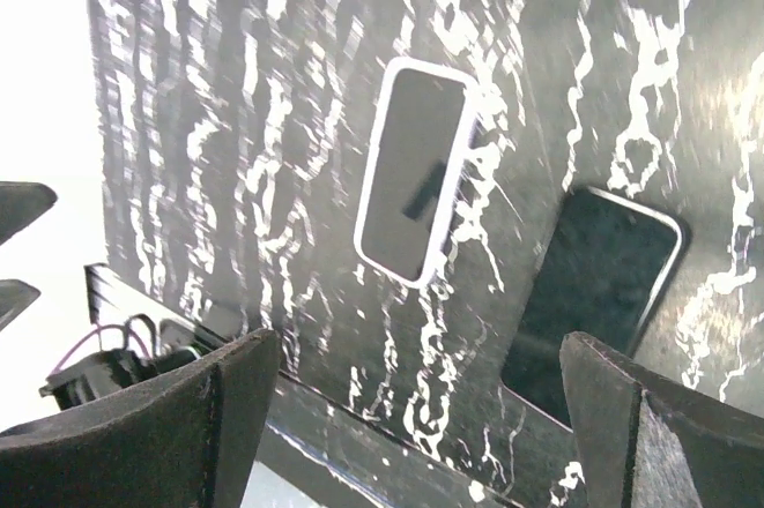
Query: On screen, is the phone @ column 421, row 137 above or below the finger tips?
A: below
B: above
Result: B
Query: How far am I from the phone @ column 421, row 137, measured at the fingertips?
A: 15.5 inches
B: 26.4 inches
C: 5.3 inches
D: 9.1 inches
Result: D
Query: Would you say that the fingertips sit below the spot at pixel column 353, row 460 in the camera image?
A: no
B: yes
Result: A
